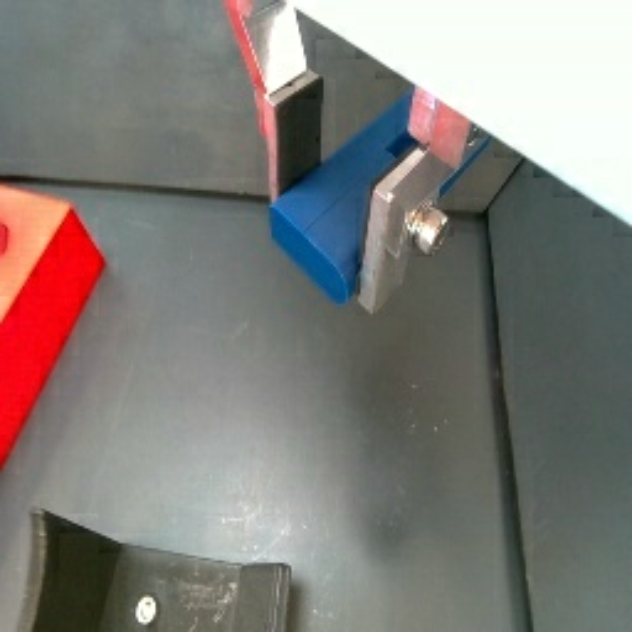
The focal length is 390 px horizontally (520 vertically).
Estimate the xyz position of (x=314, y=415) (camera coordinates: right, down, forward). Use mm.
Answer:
(4, 47, 248)

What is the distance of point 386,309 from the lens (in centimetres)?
27.5

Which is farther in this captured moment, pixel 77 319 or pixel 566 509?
pixel 77 319

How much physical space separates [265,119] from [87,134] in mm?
269

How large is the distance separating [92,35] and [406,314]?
0.985ft

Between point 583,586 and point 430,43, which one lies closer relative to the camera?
point 430,43

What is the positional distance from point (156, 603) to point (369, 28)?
8.73 inches

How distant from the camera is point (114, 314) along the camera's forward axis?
289 mm

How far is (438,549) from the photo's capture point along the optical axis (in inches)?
8.35

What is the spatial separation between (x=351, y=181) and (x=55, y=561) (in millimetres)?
177

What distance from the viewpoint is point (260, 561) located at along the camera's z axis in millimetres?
215

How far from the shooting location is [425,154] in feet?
0.364

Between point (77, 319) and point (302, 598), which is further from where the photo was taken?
point (77, 319)

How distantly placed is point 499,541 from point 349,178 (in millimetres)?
170

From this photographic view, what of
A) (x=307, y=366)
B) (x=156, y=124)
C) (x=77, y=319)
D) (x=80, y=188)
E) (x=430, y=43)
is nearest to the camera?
(x=430, y=43)

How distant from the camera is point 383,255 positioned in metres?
0.119

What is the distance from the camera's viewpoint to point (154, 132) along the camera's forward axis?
320 mm

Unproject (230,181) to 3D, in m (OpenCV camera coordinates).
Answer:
(-0.064, -0.085, 0.319)

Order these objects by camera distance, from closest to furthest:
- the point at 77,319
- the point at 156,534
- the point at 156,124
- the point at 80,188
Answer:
the point at 156,534
the point at 77,319
the point at 156,124
the point at 80,188

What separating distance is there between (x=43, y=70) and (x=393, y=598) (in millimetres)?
400

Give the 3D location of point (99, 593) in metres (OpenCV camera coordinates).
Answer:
(-0.109, 0.108, 0.200)

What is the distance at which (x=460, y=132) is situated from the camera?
99mm

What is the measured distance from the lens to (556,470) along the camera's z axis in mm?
201
